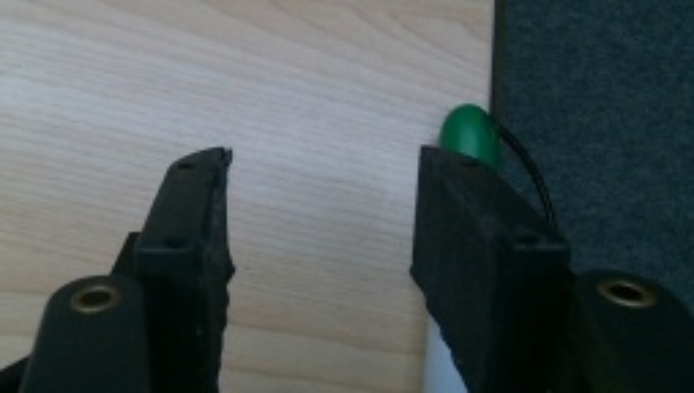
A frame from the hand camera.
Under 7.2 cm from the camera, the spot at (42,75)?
no
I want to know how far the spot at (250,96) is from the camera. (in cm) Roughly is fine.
About 18 cm from the camera.
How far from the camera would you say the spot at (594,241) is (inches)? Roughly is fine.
Around 35 in.
